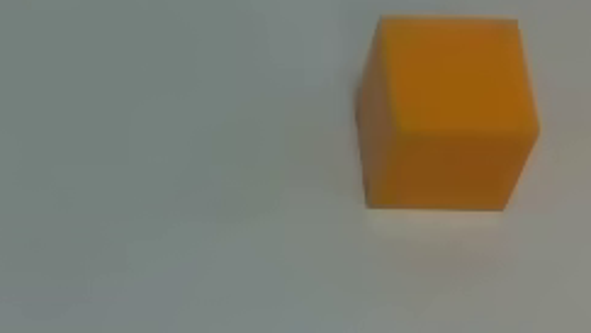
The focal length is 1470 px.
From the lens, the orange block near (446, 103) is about twelve inches away.
